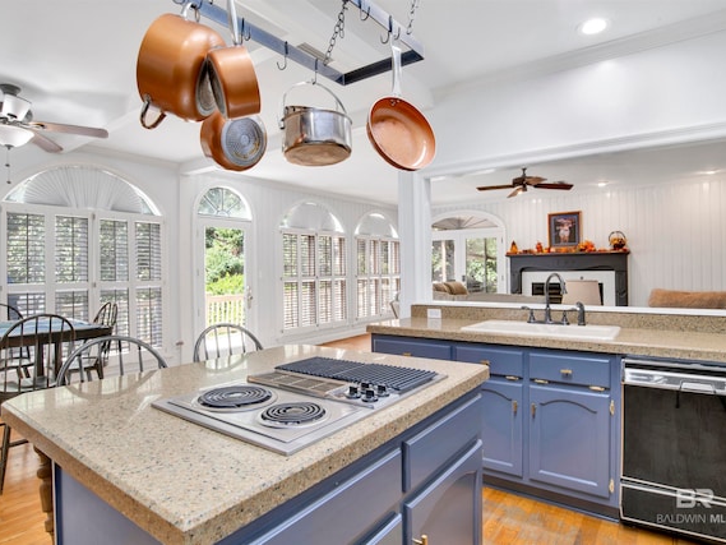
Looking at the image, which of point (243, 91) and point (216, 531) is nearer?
point (216, 531)

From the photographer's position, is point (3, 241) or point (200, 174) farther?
point (200, 174)

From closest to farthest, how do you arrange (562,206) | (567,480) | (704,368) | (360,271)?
(704,368)
(567,480)
(562,206)
(360,271)

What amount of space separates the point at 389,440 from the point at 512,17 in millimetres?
2249

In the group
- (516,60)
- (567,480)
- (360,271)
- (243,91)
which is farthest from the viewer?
(360,271)

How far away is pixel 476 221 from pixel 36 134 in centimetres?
501

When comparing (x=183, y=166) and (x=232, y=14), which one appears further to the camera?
(x=183, y=166)

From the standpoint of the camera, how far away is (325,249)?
714 centimetres

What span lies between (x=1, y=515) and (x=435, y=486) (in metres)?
2.38

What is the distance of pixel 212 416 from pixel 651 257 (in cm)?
467

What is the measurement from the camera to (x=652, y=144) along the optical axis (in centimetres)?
238

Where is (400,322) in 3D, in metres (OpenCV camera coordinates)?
(0.25, 0.33, 2.85)

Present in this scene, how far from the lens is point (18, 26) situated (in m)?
2.30

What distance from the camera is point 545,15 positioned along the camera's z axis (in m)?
2.23

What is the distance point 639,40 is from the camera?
240 cm

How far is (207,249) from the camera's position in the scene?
5.52 meters

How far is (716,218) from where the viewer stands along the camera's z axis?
161 inches

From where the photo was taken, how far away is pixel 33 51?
8.37 feet

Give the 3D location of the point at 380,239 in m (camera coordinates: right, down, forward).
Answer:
(0.34, -0.65, 8.36)

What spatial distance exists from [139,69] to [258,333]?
5.31 m

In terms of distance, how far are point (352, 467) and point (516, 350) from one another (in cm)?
156

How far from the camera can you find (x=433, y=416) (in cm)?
122

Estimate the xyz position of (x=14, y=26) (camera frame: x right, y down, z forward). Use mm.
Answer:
(-1921, -1357, 2299)
